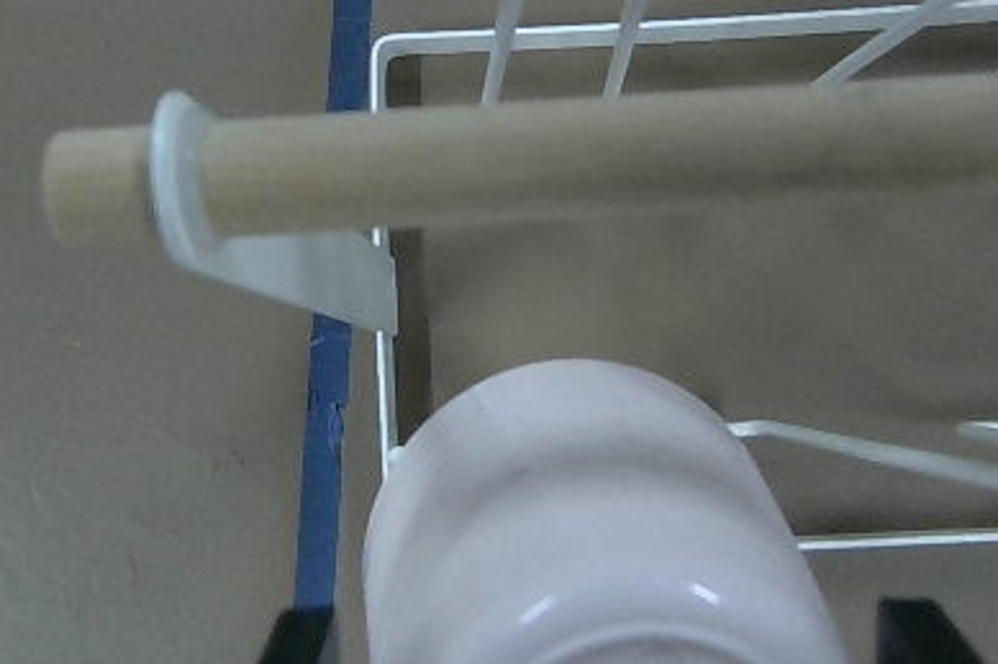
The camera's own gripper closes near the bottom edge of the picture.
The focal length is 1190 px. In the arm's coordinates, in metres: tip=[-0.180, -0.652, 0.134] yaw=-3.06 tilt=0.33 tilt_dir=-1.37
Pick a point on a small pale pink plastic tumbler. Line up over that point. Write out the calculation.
Small pale pink plastic tumbler: pixel (604, 662)
Going straight down, the gripper lands at: (603, 654)
Error right in the image ≈ 0.000 m
Error up in the image ≈ 0.003 m
Image right, in the arm's axes = (cos(yaw), sin(yaw)) = (cos(-3.06), sin(-3.06)) = (-0.997, -0.082)
Image up, in the arm's axes = (-sin(yaw), cos(yaw)) = (0.082, -0.997)
Move = error right × image right + error up × image up = 0.000 × (-0.997, -0.082) + 0.003 × (0.082, -0.997) = (0.000, -0.003) m
New position = tip + move = (-0.180, -0.652) + (0.000, -0.003) = (-0.180, -0.655) m
Distance to move = √(0.000² + (-0.003)²) = 0.003 m
Lined up before the move (within 0.02 m)? 0.003 < 0.02, so yes
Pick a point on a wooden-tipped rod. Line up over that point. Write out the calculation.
Wooden-tipped rod: pixel (717, 144)
Going straight down, the gripper lands at: (603, 654)
Error right in the image ≈ 0.014 m
Error up in the image ≈ 0.057 m
Image right, in the arm's axes = (cos(yaw), sin(yaw)) = (cos(-3.06), sin(-3.06)) = (-0.997, -0.082)
Image up, in the arm's axes = (-sin(yaw), cos(yaw)) = (0.082, -0.997)
Move = error right × image right + error up × image up = 0.014 × (-0.997, -0.082) + 0.057 × (0.082, -0.997) = (-0.009, -0.058) m
New position = tip + move = (-0.180, -0.652) + (-0.009, -0.058) = (-0.189, -0.710) m
Distance to move = √((-0.009)² + (-0.058)²) = 0.059 m
Lined up before the move (within 0.02 m)? 0.059 ≥ 0.02, so no
